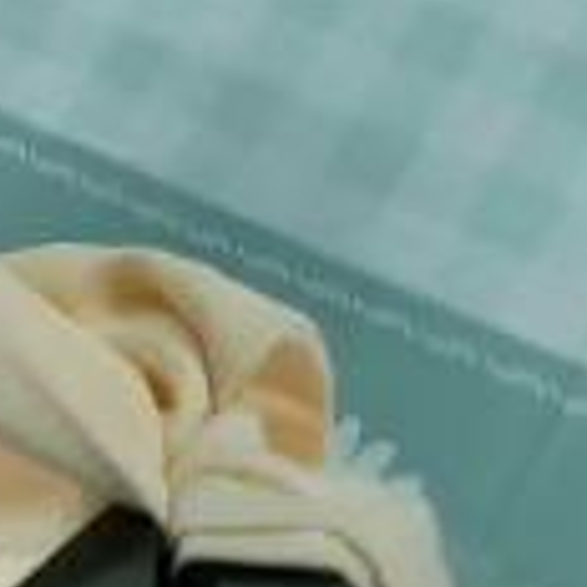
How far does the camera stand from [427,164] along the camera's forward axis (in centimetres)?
61.8

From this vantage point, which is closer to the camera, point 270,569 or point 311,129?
point 270,569

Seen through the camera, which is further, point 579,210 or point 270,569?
point 579,210

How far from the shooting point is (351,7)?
65.1 cm

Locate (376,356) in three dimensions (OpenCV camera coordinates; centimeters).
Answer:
(4.2, 3.2, 59.2)

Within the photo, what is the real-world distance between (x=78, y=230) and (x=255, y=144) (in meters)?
0.11

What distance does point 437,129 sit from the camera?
62.3 centimetres

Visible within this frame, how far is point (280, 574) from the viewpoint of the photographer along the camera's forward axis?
0.15 meters

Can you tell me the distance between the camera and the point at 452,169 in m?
0.61

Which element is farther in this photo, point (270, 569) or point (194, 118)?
point (194, 118)

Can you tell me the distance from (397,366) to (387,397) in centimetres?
1.6

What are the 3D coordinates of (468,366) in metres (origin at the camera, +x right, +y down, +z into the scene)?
(0.085, 0.036, 0.582)

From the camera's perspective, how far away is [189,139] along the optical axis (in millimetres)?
646

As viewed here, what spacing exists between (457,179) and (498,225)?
0.03m

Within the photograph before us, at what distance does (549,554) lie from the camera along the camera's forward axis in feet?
1.80

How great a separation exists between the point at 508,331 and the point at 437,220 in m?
0.07

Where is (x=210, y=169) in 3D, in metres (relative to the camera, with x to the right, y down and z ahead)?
(-0.046, -0.068, 0.637)

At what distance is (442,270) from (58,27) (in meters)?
0.27

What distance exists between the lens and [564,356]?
575 mm

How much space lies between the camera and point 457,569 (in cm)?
55.6

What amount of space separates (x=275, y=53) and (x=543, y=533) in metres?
0.29
